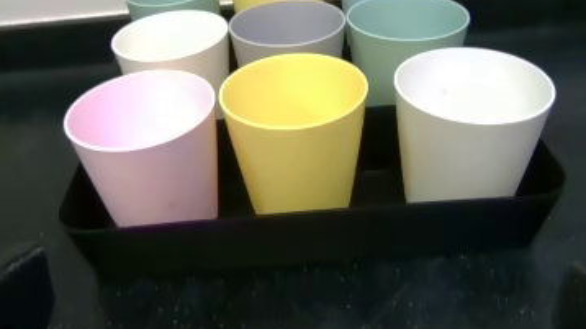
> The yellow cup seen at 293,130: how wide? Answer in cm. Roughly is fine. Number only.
6
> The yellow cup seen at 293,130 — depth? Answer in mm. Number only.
237
